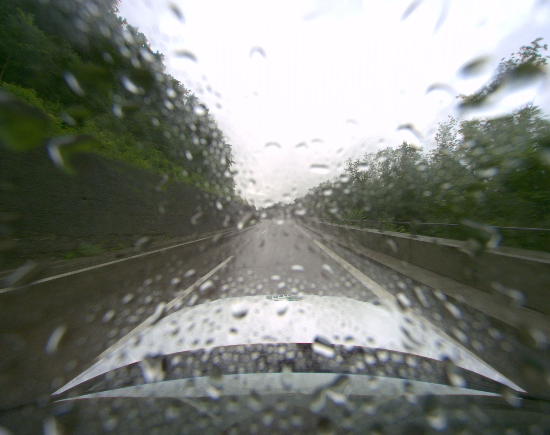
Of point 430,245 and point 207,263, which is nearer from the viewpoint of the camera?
point 430,245

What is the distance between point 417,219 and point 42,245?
72.4 feet

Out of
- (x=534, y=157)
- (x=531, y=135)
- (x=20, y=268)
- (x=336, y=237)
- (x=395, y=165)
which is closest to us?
(x=534, y=157)

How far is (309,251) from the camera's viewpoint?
3814 cm

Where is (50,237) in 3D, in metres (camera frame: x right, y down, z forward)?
(-7.51, 0.66, 7.27)

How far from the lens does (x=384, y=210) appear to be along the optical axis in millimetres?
23733

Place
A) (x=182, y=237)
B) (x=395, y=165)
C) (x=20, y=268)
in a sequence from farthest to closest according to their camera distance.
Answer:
1. (x=395, y=165)
2. (x=182, y=237)
3. (x=20, y=268)

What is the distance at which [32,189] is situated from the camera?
7186 millimetres

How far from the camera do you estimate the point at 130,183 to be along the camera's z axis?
486 inches

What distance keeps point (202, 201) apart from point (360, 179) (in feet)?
150

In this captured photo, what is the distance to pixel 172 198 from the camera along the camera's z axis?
54.2 feet

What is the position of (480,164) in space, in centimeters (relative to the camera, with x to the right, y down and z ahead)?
(757, -191, 749)

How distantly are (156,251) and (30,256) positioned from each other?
13.5 feet

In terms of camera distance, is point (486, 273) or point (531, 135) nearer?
point (486, 273)

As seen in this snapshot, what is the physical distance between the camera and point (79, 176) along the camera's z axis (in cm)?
907

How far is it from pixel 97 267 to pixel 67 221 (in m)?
2.62

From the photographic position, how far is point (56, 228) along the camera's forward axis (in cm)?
765

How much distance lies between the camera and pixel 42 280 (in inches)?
237

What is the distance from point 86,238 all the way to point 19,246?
211cm

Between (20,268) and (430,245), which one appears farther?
(20,268)

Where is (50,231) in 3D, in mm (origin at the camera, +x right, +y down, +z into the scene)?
(-7488, 440, 7246)

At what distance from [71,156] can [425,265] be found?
13.4 meters

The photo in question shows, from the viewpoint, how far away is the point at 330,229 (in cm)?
1595
